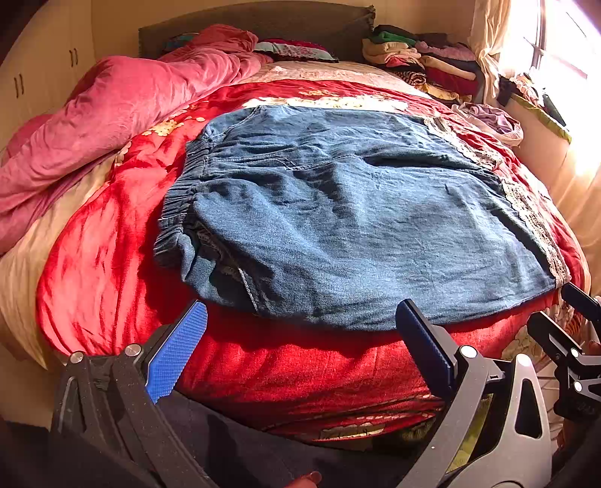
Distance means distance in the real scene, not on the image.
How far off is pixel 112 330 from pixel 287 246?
0.572ft

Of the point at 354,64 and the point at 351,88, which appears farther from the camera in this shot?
the point at 354,64

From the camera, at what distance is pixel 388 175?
9.34 inches

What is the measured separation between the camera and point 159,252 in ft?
0.538

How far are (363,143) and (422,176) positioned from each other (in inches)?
3.37

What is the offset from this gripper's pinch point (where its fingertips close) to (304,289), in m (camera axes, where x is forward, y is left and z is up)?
(0.012, -0.003, 0.004)

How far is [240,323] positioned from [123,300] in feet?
0.377

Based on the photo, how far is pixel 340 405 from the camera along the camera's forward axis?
14.5 cm

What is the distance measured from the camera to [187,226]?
0.555ft

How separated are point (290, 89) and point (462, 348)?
25.75 inches

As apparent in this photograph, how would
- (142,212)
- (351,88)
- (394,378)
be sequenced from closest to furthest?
(394,378) → (142,212) → (351,88)

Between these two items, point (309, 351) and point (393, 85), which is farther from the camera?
point (393, 85)

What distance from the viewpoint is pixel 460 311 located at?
146 mm

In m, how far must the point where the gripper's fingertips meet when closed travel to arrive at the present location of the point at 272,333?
0.042

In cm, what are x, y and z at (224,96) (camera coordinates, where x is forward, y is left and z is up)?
(54.5, 21.6, 41.0)

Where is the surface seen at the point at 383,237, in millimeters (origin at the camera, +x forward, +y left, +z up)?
(188, -71, 2)

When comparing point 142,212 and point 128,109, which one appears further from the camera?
point 128,109

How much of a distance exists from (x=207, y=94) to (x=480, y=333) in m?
0.775

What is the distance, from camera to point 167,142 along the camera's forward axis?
1.015 feet

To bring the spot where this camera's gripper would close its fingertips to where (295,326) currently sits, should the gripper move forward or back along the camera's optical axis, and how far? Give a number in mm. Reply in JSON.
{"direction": "forward", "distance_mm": 21}

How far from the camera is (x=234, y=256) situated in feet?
0.491

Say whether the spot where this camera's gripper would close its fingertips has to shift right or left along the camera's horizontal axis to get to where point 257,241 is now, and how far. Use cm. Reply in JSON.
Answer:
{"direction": "left", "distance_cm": 2.8}

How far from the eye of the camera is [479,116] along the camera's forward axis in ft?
3.581

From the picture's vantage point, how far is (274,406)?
0.479 ft

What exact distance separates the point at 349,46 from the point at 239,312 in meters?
2.195

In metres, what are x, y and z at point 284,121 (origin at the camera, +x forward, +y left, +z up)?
(0.282, 0.021, 0.158)

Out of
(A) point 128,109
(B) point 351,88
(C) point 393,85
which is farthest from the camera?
(C) point 393,85
